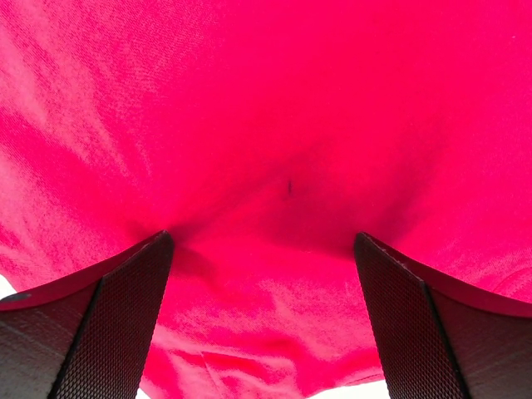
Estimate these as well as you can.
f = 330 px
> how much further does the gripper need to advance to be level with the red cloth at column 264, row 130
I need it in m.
0.02 m
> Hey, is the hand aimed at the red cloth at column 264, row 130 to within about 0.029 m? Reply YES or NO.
NO
